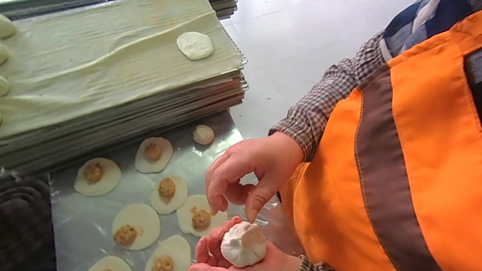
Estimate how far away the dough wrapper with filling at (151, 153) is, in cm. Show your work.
Edge pixels: (135, 155), (172, 155)
Actual size: about 9.5 cm
Apparent size = 172 - 135 = 37 px
Focal length: about 220 px
Distance from the camera = focal length * actual size / apparent size = 220 * 9.5 / 37 = 56.5 cm
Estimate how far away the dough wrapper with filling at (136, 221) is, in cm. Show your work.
Edge pixels: (112, 226), (160, 226)
Actual size: about 10.9 cm
Apparent size = 160 - 112 = 48 px
Distance from the camera = focal length * actual size / apparent size = 220 * 10.9 / 48 = 50.0 cm
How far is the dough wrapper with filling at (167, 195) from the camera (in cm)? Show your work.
Edge pixels: (169, 176), (169, 214)
Actual size: about 9.0 cm
Apparent size = 214 - 176 = 38 px
Distance from the camera = focal length * actual size / apparent size = 220 * 9.0 / 38 = 52.1 cm
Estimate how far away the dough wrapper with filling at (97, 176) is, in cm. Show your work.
Edge pixels: (76, 176), (121, 176)
Actual size: about 11.2 cm
Apparent size = 121 - 76 = 45 px
Distance from the camera = focal length * actual size / apparent size = 220 * 11.2 / 45 = 54.8 cm
